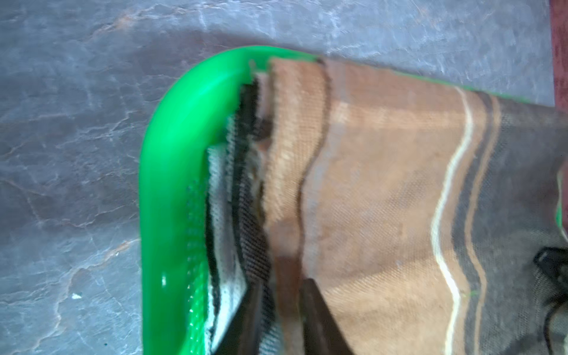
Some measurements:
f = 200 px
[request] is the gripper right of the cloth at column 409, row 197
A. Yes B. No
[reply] B
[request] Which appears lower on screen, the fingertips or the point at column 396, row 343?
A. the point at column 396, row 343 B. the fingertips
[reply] A
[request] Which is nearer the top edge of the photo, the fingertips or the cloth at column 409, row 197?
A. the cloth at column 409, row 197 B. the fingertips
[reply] A
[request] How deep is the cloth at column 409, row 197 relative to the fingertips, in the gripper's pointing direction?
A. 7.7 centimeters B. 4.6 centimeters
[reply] B
